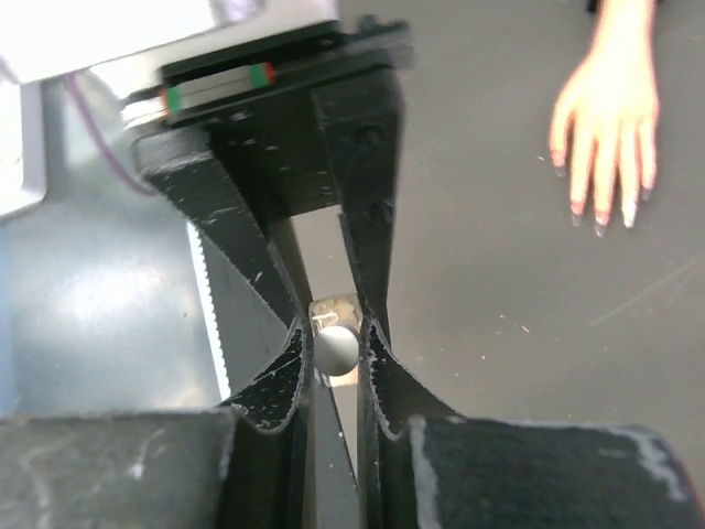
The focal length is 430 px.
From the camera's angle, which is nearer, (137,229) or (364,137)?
(364,137)

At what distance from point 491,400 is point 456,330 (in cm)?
7.5

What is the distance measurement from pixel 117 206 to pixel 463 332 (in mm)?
482

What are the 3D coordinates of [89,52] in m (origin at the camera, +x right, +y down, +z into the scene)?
(-0.039, -0.032, 0.064)

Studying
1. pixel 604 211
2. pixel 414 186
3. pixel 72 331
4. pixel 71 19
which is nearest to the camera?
pixel 71 19

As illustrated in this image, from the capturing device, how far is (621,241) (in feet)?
1.346

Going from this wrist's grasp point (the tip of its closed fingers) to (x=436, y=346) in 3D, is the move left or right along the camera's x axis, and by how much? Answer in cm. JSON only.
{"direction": "right", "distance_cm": 9.0}

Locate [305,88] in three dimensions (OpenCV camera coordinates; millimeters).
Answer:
(-12, -45, 108)

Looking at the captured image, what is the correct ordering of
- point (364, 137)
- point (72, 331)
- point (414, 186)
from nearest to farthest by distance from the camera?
1. point (364, 137)
2. point (414, 186)
3. point (72, 331)

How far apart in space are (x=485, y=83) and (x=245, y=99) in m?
0.438

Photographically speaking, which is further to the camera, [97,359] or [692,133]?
[97,359]

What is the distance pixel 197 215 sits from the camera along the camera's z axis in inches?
4.96

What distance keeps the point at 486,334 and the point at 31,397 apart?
0.588 m

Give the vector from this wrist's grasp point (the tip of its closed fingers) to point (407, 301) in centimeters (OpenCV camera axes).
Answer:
(6.1, 1.5, 30.9)

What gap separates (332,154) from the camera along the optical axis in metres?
0.115

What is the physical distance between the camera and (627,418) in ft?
1.259

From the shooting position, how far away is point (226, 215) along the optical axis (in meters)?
0.129

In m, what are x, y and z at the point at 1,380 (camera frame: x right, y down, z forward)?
(-0.482, 0.155, 0.587)

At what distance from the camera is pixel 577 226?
423 millimetres

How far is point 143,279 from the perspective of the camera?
0.551 m

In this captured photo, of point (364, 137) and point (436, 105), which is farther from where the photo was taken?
point (436, 105)

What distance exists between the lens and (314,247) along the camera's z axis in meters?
0.497

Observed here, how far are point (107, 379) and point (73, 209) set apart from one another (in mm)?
249

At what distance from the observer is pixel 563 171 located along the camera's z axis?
433 millimetres

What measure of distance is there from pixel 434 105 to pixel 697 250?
29.7 centimetres

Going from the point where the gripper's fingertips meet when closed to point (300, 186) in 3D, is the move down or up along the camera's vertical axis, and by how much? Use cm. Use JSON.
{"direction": "up", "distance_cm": 5.1}

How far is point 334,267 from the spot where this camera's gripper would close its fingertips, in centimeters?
33.9
